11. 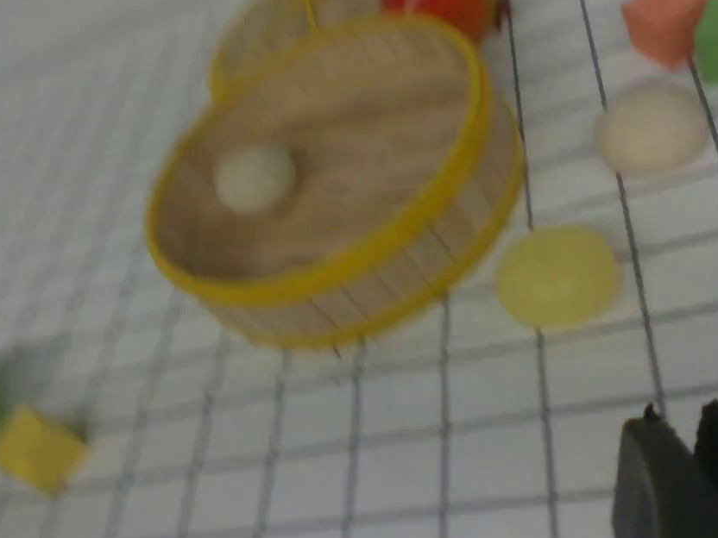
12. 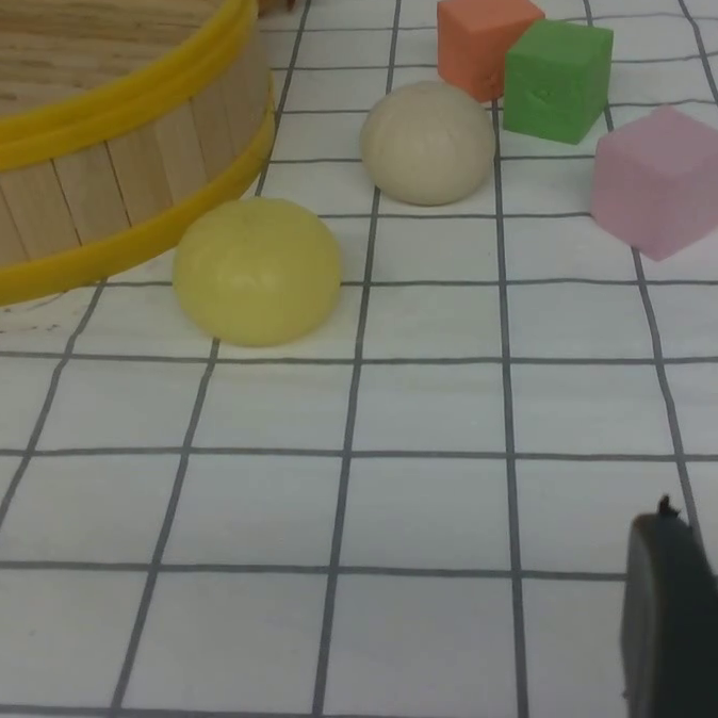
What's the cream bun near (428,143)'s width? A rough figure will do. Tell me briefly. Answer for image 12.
5 centimeters
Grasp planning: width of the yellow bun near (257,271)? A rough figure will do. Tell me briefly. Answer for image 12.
Looks like 6 centimeters.
